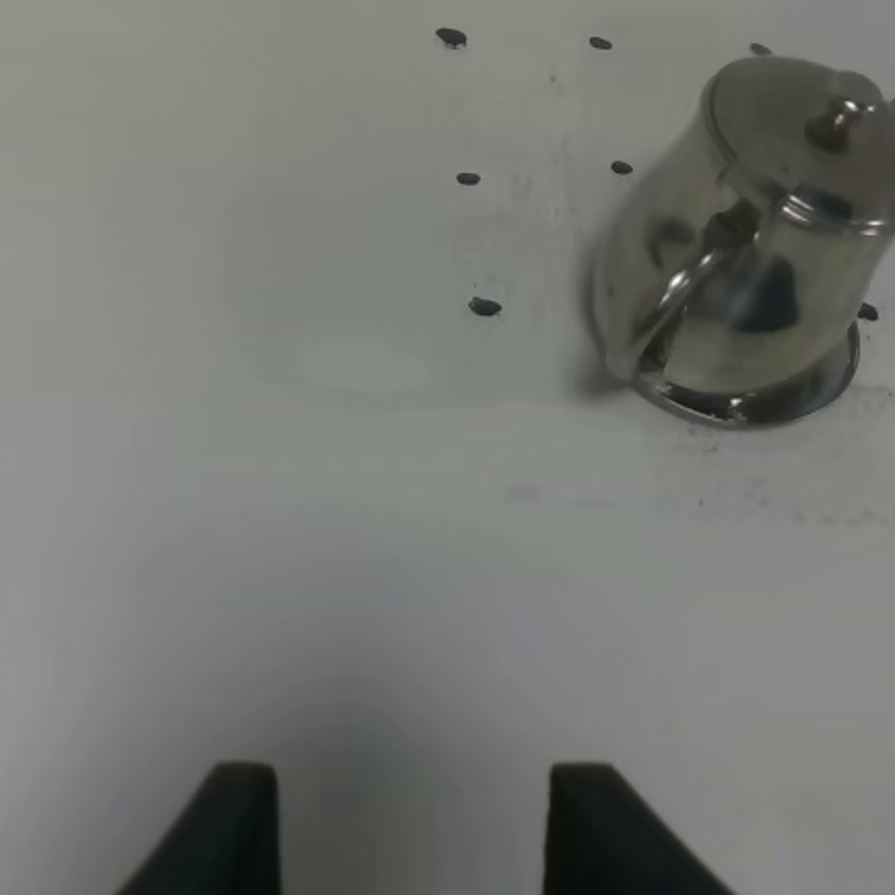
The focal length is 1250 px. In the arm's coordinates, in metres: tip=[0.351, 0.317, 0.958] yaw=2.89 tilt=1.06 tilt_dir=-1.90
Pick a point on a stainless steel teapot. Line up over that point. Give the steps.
Stainless steel teapot: at (739, 256)
Spot straight below the gripper: below the image
Gap right in the image: about 0.121 m
Gap up in the image: about 0.230 m
Image right, in the arm's axes = (cos(yaw), sin(yaw)) = (cos(2.89), sin(2.89)) = (-0.969, 0.249)
Image up, in the arm's axes = (-sin(yaw), cos(yaw)) = (-0.249, -0.969)
Move = gap right * image right + gap up * image up = 0.121 * (-0.969, 0.249) + 0.230 * (-0.249, -0.969) = (-0.175, -0.193) m
Target = tip + move = (0.351, 0.317) + (-0.175, -0.193) = (0.176, 0.124) m
Length of the move = sqrt((-0.175)^2 + (-0.193)^2) = 0.261 m
Lined up to begin with (within 0.02 m)? 0.261 >= 0.02, so no
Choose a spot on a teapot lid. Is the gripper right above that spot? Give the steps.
Teapot lid: at (813, 139)
Spot straight below the gripper: below the image
Gap right in the image: about 0.136 m
Gap up in the image: about 0.250 m
Image right, in the arm's axes = (cos(yaw), sin(yaw)) = (cos(2.89), sin(2.89)) = (-0.969, 0.249)
Image up, in the arm's axes = (-sin(yaw), cos(yaw)) = (-0.249, -0.969)
Move = gap right * image right + gap up * image up = 0.136 * (-0.969, 0.249) + 0.250 * (-0.249, -0.969) = (-0.194, -0.208) m
Target = tip + move = (0.351, 0.317) + (-0.194, -0.208) = (0.157, 0.109) m
Length of the move = sqrt((-0.194)^2 + (-0.208)^2) = 0.284 m
Lined up (within 0.02 m)? 0.284 >= 0.02, so no
